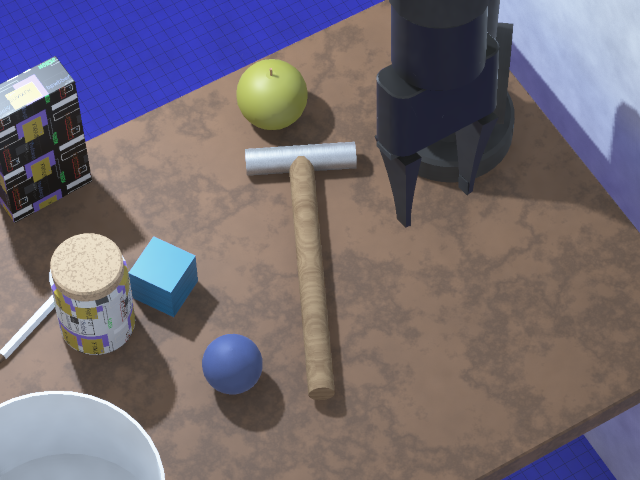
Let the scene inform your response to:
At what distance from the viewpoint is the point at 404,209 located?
1.698 metres

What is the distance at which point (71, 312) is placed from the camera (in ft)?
6.468

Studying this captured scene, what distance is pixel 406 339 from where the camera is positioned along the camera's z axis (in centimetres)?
204.6

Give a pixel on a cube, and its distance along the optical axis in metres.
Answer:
(163,276), 2.030 metres

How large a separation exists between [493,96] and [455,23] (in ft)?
0.420

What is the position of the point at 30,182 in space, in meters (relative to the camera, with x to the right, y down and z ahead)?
(-0.282, -0.056, 2.082)

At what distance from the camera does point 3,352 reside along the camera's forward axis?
2.029m

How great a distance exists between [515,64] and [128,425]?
28.09 inches

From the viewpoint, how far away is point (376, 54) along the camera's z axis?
2.228m

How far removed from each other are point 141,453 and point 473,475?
308 mm

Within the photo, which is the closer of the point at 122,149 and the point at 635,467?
the point at 122,149

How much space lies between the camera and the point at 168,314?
2.061 metres

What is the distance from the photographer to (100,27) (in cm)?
305.5

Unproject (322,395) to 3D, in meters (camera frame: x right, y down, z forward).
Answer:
(0.002, 0.146, 2.003)

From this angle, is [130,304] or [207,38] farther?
[207,38]

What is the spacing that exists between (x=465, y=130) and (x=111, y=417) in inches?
17.20

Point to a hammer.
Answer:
[308, 243]

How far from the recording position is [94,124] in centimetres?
296.4
